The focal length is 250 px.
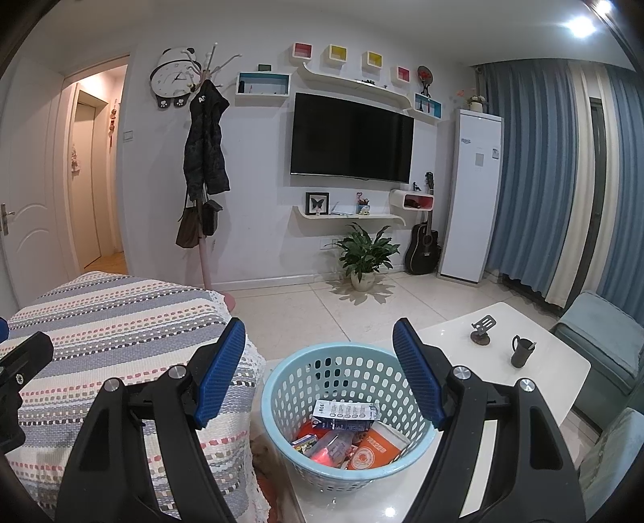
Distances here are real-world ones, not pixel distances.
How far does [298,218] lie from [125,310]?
1653 millimetres

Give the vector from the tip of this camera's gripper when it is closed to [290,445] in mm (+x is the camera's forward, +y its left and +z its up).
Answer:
(114, 40, -191)

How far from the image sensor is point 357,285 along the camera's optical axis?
2013mm

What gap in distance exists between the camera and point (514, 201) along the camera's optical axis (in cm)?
191.7

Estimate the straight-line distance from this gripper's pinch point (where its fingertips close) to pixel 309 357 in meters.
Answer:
0.327

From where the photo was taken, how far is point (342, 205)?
202.1 centimetres

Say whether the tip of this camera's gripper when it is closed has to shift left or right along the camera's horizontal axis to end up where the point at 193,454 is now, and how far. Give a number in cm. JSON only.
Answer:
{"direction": "left", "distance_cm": 3.4}

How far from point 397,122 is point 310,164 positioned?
0.887 m

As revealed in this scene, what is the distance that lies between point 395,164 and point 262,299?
158.8cm

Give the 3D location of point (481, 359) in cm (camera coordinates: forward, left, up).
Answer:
(71.9, -58.6, -35.8)

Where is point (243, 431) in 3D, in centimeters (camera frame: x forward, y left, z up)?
(22.4, 8.8, -19.2)

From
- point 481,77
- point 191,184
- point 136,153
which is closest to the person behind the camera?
point 191,184

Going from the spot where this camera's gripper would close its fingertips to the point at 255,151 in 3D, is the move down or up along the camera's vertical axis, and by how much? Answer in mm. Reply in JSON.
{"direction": "up", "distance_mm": 831}

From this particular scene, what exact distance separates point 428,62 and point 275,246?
95.86 inches

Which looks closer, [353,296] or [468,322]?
[468,322]

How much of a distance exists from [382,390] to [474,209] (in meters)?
2.210

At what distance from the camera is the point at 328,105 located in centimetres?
161.0

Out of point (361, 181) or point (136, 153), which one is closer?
point (136, 153)

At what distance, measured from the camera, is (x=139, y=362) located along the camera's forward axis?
251 mm

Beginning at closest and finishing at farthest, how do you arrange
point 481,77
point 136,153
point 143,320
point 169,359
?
point 169,359 → point 143,320 → point 136,153 → point 481,77

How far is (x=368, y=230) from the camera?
2176mm

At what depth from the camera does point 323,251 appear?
210.7cm

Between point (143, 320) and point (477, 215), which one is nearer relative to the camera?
point (143, 320)

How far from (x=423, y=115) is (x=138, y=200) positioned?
2578 millimetres

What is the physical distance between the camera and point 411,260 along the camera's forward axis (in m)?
2.360

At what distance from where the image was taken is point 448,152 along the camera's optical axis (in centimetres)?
222.0

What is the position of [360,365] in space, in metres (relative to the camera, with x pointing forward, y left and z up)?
(0.449, -0.075, -0.201)
